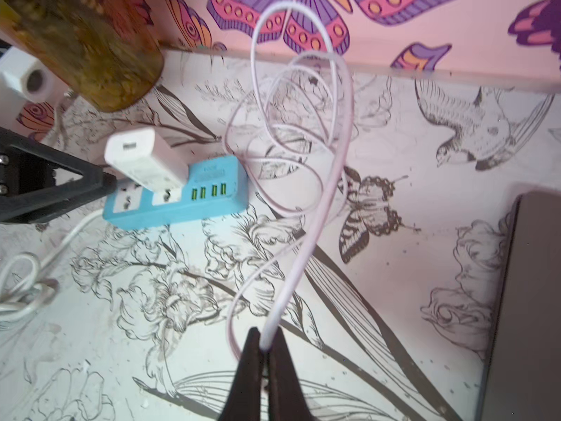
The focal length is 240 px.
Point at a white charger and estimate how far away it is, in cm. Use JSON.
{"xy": [137, 152], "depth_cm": 20.0}
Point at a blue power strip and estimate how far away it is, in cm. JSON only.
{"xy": [215, 195], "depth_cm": 23.2}
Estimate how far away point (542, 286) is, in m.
0.154
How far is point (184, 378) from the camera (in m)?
0.200
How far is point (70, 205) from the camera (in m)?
0.226
